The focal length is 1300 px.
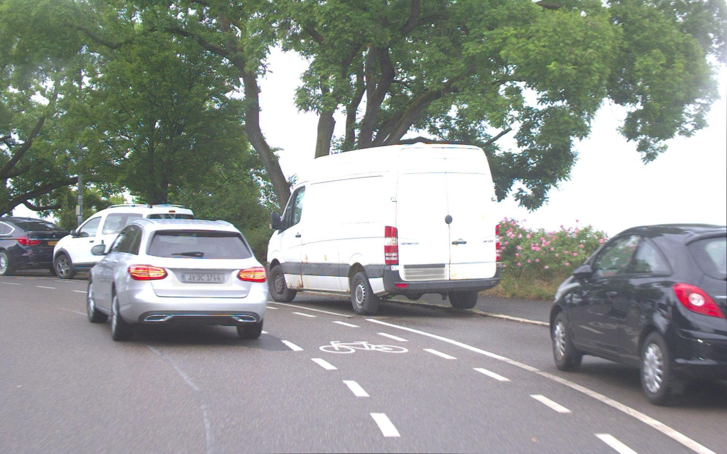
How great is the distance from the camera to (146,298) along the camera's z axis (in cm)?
1427

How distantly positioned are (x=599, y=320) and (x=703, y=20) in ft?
62.9

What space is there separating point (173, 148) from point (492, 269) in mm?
19728

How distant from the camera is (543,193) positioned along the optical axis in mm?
32521

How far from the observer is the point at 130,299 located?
14900 mm

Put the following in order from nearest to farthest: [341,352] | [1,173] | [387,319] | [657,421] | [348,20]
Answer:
[657,421], [341,352], [387,319], [348,20], [1,173]

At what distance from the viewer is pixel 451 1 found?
90.5ft

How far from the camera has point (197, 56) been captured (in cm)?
3607

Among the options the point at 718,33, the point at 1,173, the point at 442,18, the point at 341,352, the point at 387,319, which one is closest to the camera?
the point at 341,352

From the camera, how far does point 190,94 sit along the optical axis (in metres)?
37.7

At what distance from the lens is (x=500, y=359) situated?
13983mm

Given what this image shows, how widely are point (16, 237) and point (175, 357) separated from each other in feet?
54.4

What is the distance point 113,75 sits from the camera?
36.7 metres

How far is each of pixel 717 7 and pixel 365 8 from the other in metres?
9.90

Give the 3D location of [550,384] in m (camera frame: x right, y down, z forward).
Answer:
(1.74, 1.48, 11.94)

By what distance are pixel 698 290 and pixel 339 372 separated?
3.66m

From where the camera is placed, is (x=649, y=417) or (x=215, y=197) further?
(x=215, y=197)

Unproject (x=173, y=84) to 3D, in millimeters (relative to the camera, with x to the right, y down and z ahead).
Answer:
(-5271, -3865, 36438)

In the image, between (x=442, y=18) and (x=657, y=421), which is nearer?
(x=657, y=421)

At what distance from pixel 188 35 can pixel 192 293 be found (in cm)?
2314

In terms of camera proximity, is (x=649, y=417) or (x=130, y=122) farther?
(x=130, y=122)

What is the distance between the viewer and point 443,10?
1107 inches

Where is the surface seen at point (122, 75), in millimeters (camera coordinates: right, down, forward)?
(-6749, -4122, 36658)
